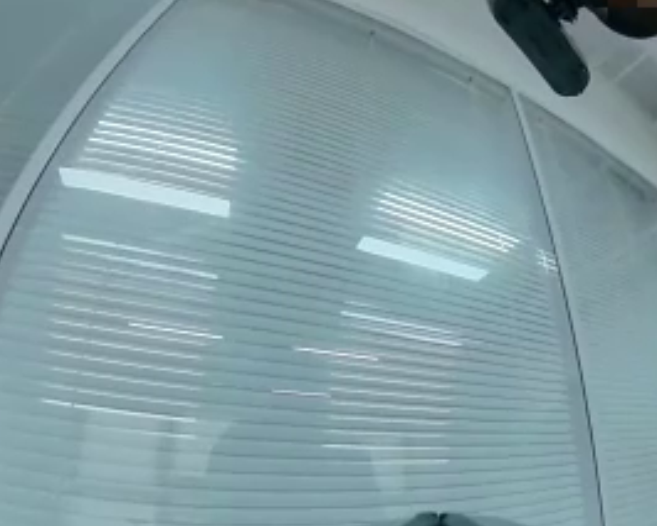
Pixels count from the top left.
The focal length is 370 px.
What margin of depth does point (391, 28) have over point (127, 507)?
(A) 27.7 inches
(B) 18.7 inches
(C) 41.1 inches
(A) 27.7 inches
What margin of depth does point (596, 87) have over point (181, 455)?
(A) 49.9 inches
(B) 23.2 inches
(A) 49.9 inches
What margin of depth does point (472, 85) have over point (475, 137)?
(A) 3.7 inches
(B) 6.5 inches
(C) 2.1 inches
(D) 11.3 inches
(B) 6.5 inches
What's the camera depth reading for point (477, 300)?
(A) 45.4 inches
(B) 27.1 inches
(C) 76.3 inches
(B) 27.1 inches
